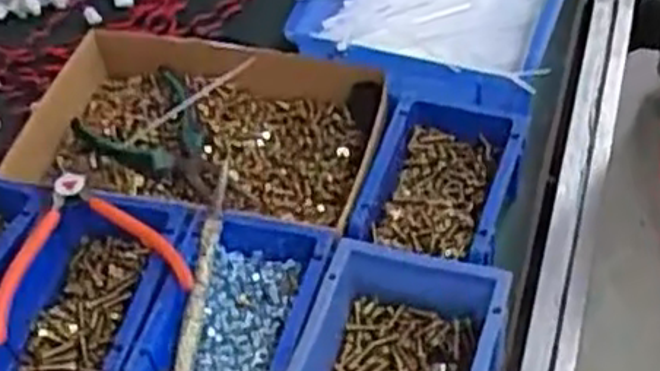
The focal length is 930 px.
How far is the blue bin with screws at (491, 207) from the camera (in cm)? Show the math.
Opposite edges: (372, 164), (514, 192)
Physical size: about 11.1 cm
Apparent size = sqrt((514 - 372)^2 + (192 - 164)^2) = 145 px
Distance from the camera = focal length * physical size / apparent size = 930 * 11.1 / 145 = 71.2 cm
